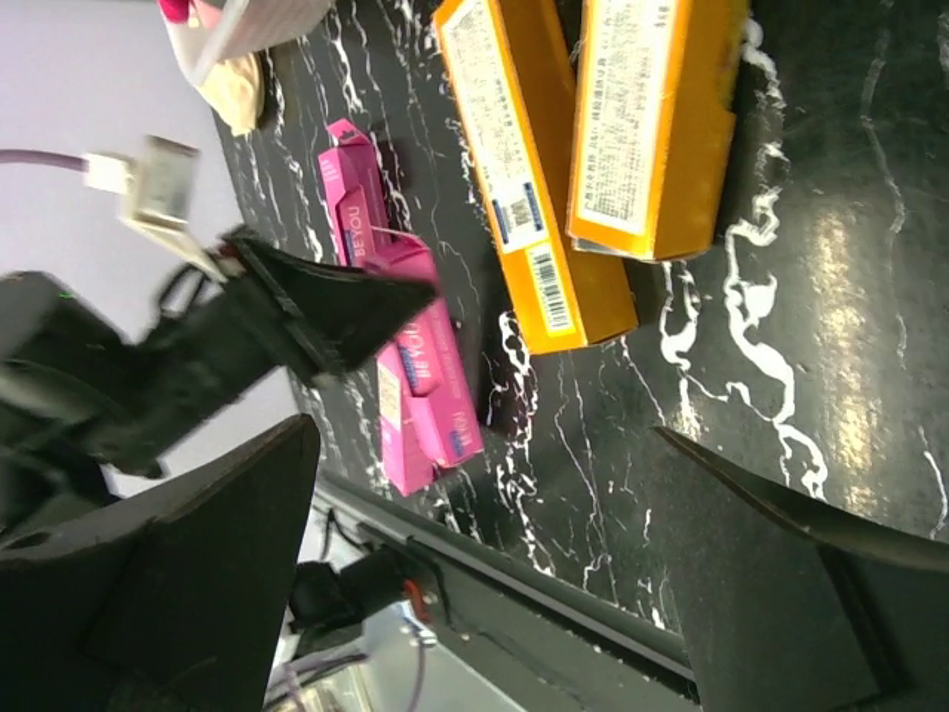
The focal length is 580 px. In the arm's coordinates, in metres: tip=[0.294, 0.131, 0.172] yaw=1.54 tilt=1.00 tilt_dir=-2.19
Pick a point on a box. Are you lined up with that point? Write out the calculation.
Box: at (660, 58)
Where the gripper would land, going straight down: (783, 317)
Error right in the image: about -0.039 m
Error up in the image: about 0.096 m
Image right, in the arm's axes = (cos(yaw), sin(yaw)) = (cos(1.54), sin(1.54)) = (0.031, 1.000)
Image up, in the arm's axes = (-sin(yaw), cos(yaw)) = (-1.000, 0.031)
Move = error right * image right + error up * image up = -0.039 * (0.031, 1.000) + 0.096 * (-1.000, 0.031) = (-0.097, -0.036) m
Goal = tip + move = (0.294, 0.131) + (-0.097, -0.036) = (0.197, 0.095) m
Distance to move = sqrt((-0.097)^2 + (-0.036)^2) = 0.103 m
Lined up (within 0.02 m)? 0.103 >= 0.02, so no
